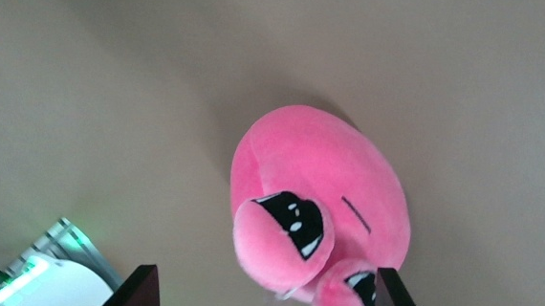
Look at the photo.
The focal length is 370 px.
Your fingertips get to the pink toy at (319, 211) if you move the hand 26 millimeters to the right, 8 millimeters up and 68 millimeters forward.
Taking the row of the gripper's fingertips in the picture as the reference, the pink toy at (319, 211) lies above it.
